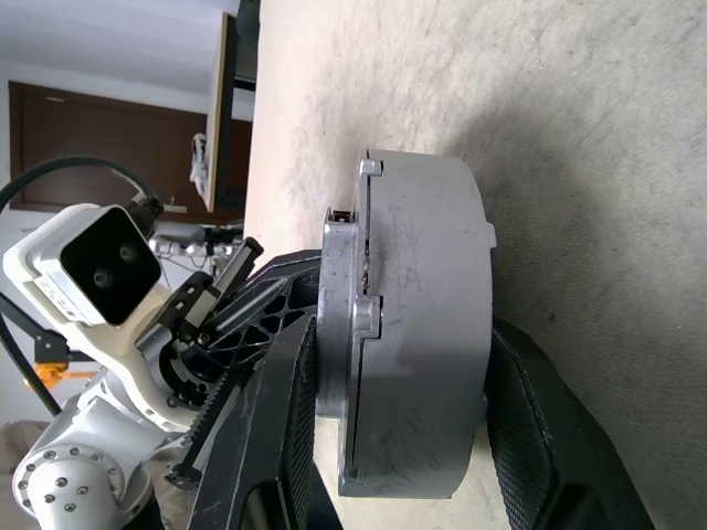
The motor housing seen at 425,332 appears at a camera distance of 7.8 cm.
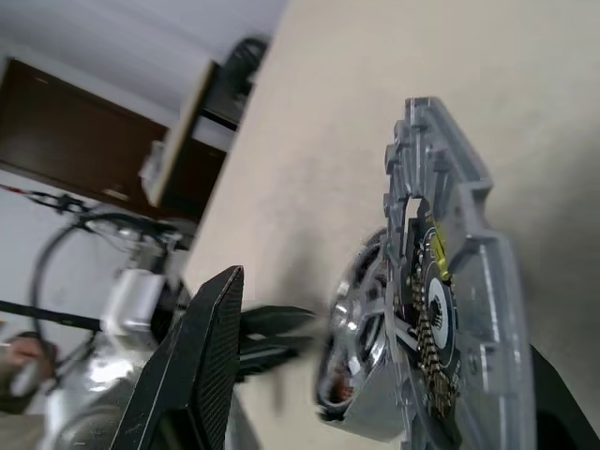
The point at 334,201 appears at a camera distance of 30.1 cm.
